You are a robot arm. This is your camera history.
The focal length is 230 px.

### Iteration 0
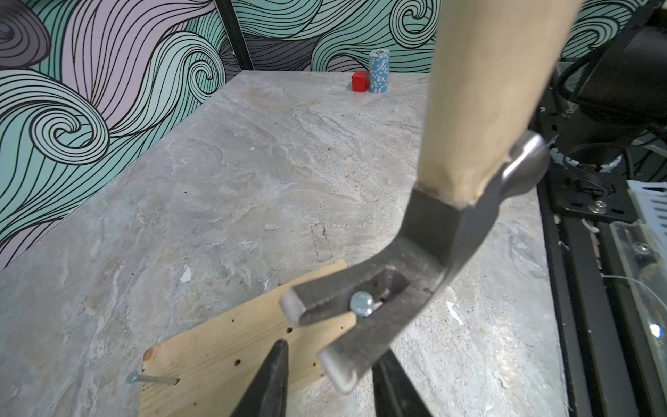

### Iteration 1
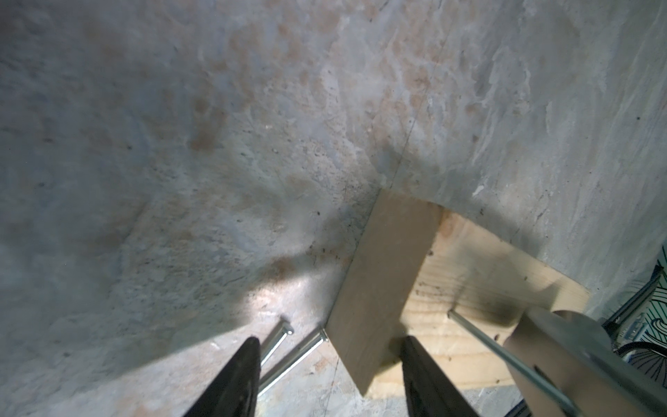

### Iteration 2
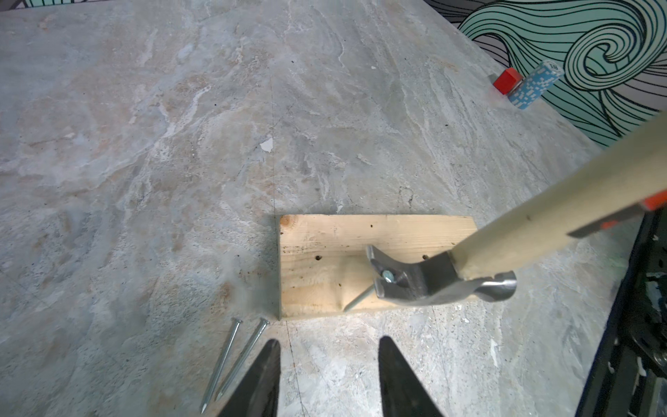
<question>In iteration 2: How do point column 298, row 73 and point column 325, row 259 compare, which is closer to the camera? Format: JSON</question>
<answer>{"value": "point column 325, row 259"}</answer>
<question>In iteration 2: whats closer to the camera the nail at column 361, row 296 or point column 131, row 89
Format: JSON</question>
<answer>{"value": "nail at column 361, row 296"}</answer>
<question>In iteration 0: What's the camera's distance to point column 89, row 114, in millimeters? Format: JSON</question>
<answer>{"value_mm": 455}</answer>
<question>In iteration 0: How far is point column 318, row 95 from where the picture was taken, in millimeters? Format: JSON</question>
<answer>{"value_mm": 546}</answer>
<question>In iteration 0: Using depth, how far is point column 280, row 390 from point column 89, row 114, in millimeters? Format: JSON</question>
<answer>{"value_mm": 634}</answer>
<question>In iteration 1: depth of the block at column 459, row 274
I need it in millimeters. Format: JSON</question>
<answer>{"value_mm": 100}</answer>
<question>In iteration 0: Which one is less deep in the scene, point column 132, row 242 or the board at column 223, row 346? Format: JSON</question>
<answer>{"value": "board at column 223, row 346"}</answer>
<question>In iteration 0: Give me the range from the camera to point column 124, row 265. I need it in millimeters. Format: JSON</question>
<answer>{"value_mm": 331}</answer>
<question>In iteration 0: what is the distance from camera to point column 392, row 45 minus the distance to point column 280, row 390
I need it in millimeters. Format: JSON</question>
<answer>{"value_mm": 501}</answer>
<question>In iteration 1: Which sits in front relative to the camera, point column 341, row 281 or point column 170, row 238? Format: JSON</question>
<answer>{"value": "point column 170, row 238"}</answer>
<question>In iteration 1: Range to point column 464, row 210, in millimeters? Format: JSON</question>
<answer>{"value_mm": 153}</answer>
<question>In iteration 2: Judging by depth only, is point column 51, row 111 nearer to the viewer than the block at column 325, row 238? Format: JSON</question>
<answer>{"value": false}</answer>
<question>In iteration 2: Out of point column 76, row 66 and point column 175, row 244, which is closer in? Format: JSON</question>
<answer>{"value": "point column 175, row 244"}</answer>
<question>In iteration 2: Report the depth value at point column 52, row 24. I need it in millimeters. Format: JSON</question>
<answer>{"value_mm": 290}</answer>
